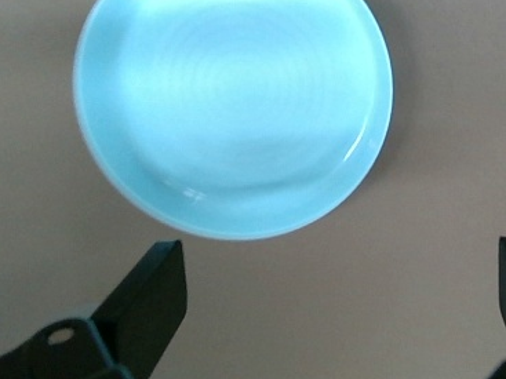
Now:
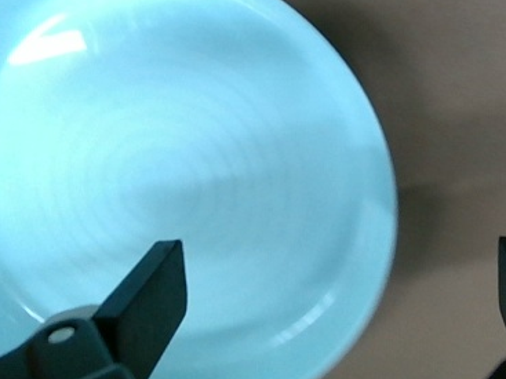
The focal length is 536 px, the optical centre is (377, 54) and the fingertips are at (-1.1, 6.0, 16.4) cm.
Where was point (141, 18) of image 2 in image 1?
out of view
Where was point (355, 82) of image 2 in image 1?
[382, 40]
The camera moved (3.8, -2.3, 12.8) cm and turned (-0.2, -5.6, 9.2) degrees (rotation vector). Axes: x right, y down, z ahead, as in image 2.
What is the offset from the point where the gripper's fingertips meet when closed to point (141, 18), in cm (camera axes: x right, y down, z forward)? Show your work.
Same point in image 1: out of view, so can't triangulate
Depth by eye ≈ 19.5 cm
Right of the camera = (x - centre x) × depth / focal length = (141 - 377) × 19.5 / 536 = -8.6 cm
Down from the camera = (y - centre y) × depth / focal length = (18 - 54) × 19.5 / 536 = -1.3 cm
From the fingertips = (right, down, depth) - fingertips = (-8.6, -1.3, 19.5) - (-1.1, 6.0, 16.4) = (-7.5, -7.3, 3.1) cm
Would the fingertips close on that exact spot? no
